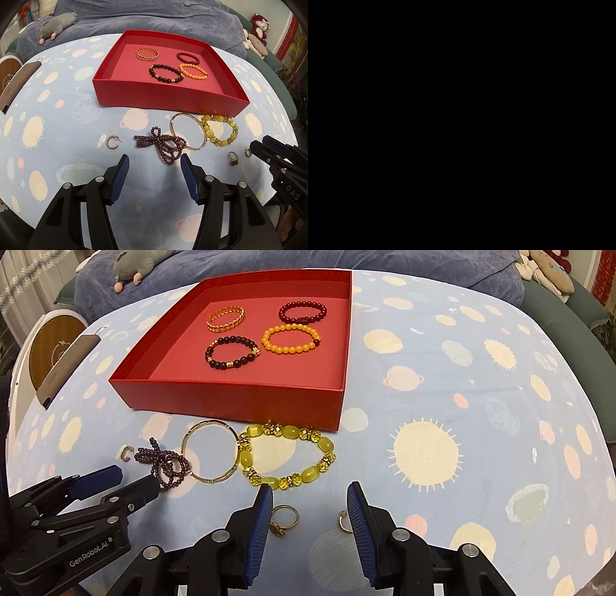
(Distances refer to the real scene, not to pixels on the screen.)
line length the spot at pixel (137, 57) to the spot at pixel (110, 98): 153 millimeters
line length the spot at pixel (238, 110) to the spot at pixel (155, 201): 192 millimeters
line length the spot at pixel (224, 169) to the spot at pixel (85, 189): 175 millimeters
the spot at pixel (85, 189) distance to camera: 66 millimeters
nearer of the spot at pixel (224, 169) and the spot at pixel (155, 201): the spot at pixel (155, 201)
